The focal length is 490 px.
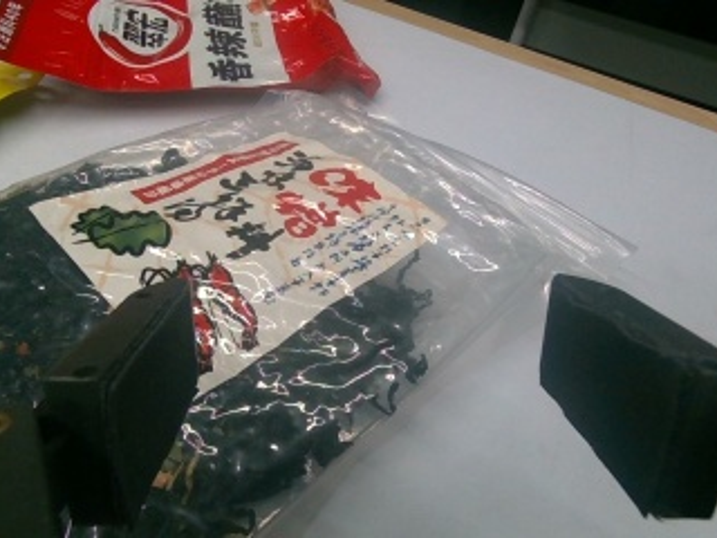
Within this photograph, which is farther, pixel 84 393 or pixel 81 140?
pixel 81 140

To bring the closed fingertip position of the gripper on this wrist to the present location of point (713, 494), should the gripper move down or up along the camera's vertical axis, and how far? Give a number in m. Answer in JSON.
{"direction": "down", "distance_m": 0.025}

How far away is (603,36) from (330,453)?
1773mm

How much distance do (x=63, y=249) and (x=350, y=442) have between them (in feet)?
0.386

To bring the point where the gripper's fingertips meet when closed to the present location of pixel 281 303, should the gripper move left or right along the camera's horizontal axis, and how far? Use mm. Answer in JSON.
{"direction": "left", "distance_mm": 30}

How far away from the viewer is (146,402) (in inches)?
2.76

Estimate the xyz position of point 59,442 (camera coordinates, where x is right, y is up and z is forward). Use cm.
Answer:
(-3.7, -2.2, 5.8)

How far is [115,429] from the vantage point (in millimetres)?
60

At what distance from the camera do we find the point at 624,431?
0.078 metres

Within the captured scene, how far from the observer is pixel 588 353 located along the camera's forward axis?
8.5 cm

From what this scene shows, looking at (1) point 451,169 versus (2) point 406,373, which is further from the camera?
(1) point 451,169

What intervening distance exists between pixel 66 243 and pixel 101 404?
0.130 meters

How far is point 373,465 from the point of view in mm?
154

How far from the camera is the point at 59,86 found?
10.52 inches

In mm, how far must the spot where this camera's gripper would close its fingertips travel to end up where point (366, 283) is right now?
78

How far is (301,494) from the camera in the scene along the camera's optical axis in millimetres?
144

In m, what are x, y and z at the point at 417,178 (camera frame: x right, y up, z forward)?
(0.031, 0.048, 0.258)

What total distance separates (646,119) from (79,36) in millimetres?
375

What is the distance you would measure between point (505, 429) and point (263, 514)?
3.41 inches

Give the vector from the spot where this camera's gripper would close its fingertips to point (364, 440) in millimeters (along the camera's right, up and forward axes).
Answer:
(0, -50, 47)

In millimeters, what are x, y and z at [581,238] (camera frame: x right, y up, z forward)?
(111, 15, 251)

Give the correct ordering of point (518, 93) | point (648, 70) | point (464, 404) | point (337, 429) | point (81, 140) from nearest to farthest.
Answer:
point (337, 429) → point (464, 404) → point (81, 140) → point (518, 93) → point (648, 70)

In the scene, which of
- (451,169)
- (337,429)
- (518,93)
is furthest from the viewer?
(518,93)

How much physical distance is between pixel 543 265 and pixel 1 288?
0.216m

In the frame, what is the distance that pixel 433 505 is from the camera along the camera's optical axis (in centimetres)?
14.9

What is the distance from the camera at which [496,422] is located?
17.3 cm
